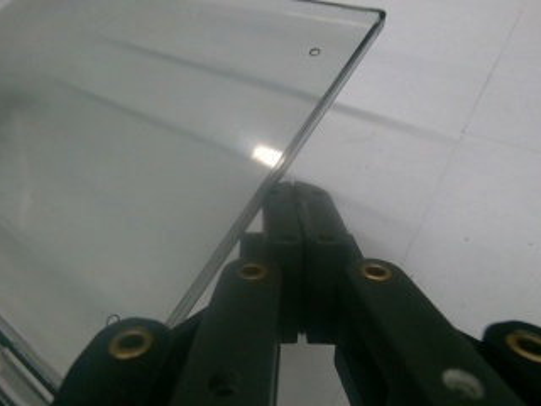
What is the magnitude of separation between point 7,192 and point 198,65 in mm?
118

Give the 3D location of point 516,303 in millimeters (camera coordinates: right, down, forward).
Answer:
(74, 30, 111)

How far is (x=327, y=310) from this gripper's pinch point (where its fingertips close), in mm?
39

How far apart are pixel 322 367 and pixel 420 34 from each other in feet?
0.59

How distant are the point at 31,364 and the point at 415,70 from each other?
19.5 cm

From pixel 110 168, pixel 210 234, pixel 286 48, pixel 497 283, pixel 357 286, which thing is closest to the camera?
pixel 357 286

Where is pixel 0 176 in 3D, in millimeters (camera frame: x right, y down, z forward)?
(-131, -13, 175)

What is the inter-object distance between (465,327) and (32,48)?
0.30 meters

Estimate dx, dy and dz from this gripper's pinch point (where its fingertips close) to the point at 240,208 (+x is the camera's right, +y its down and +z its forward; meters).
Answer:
(-0.018, -0.004, 0.030)

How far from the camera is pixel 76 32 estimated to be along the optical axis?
0.26 m

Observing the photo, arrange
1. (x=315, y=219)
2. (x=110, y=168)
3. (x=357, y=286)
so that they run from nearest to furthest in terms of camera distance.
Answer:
(x=357, y=286) < (x=315, y=219) < (x=110, y=168)

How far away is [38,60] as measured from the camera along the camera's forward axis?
0.24 m

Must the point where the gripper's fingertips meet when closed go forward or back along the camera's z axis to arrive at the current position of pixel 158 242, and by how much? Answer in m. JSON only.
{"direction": "forward", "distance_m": 0.027}

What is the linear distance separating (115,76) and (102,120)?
4.0cm

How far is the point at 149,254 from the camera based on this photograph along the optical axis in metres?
0.14

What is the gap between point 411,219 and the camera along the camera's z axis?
13.3 cm

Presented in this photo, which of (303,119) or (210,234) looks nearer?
(210,234)

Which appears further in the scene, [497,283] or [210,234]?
[210,234]

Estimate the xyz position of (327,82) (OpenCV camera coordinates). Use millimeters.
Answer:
(28, -61, 185)

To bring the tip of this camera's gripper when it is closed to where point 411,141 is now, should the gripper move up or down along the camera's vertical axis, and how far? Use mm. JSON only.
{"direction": "up", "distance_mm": 32}

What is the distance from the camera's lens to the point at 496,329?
0.06 meters

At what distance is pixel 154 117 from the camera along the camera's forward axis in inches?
7.37

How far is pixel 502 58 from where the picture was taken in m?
0.18

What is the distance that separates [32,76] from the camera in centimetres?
22.8

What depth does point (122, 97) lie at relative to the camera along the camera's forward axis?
0.20m

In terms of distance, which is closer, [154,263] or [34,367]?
[34,367]

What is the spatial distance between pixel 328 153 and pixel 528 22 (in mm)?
138
